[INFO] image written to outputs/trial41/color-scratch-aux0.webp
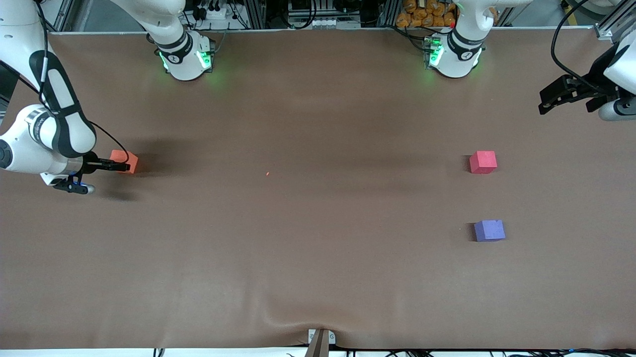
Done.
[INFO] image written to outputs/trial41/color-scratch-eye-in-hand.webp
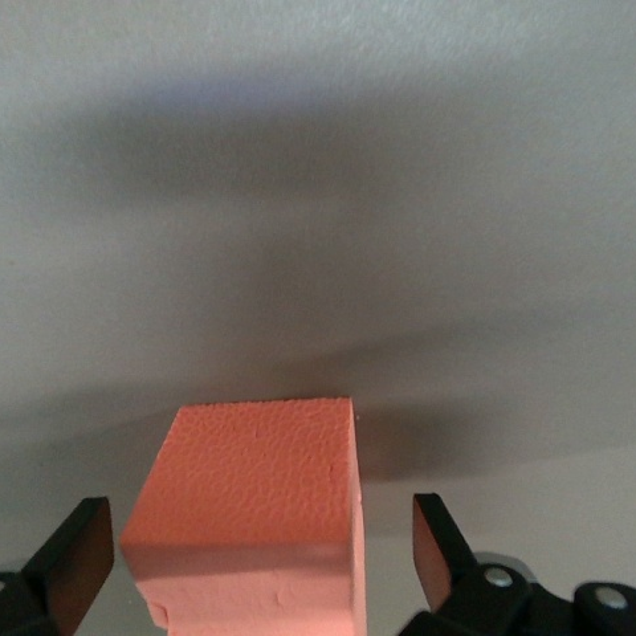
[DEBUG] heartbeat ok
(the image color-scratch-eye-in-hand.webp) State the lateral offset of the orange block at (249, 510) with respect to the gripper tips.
left 2 millimetres
